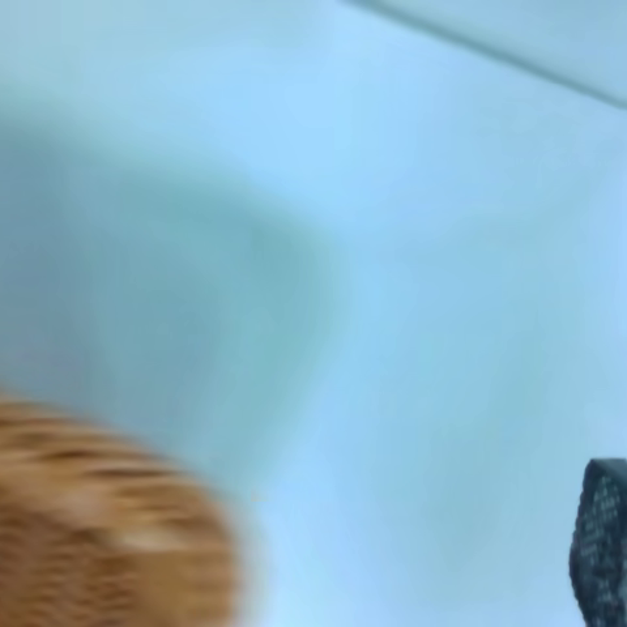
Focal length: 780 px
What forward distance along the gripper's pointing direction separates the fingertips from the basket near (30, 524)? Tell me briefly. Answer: About 14.0 cm along the axis.
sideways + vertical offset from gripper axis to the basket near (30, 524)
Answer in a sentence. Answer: Shift it 8.4 cm to the left and 10.6 cm down.
